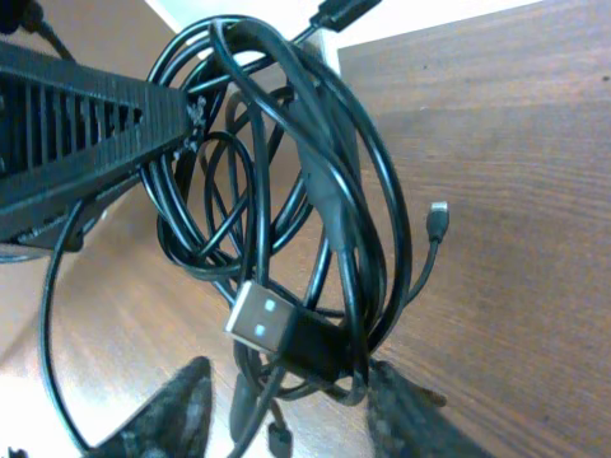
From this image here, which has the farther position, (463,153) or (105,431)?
(105,431)

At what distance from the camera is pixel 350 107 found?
0.120m

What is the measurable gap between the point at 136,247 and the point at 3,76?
61.5 centimetres

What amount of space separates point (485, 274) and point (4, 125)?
0.282 metres

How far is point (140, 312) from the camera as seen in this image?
0.566 metres

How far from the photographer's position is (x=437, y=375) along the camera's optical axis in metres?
0.270

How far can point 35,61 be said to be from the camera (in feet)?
0.427

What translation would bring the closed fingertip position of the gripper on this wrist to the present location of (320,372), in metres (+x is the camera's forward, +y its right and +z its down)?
(0.015, 0.007, 0.003)

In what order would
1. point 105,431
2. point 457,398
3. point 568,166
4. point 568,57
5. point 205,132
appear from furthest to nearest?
1. point 105,431
2. point 568,57
3. point 568,166
4. point 457,398
5. point 205,132

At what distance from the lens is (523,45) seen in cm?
40.2

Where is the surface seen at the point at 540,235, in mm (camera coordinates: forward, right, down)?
(283, 159, 5)

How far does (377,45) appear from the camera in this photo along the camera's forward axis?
0.589 metres

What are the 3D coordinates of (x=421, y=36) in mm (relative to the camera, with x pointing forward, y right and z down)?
(528, 148, -246)

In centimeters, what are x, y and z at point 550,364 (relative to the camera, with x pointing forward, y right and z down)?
(23.5, 13.8, 7.7)

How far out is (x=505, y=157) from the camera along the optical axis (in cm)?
33.8

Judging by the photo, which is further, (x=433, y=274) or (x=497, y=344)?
(x=433, y=274)

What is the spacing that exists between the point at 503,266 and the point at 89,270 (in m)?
0.746

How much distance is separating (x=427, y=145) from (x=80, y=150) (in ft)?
1.114

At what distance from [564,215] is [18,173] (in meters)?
0.305

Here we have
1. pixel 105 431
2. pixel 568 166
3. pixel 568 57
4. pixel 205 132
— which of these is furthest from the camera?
pixel 105 431

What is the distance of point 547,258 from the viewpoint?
0.271 metres

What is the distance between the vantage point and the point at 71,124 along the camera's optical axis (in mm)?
133

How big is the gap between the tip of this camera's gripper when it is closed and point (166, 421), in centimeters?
3.8

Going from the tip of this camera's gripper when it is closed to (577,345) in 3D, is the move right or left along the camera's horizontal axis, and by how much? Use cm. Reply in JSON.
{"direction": "right", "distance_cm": 15.4}

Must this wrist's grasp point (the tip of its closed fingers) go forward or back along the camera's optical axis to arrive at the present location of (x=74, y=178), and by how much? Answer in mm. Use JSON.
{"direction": "forward", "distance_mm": 33}

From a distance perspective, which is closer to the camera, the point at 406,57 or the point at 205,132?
the point at 205,132

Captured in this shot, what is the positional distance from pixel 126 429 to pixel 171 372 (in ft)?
1.382
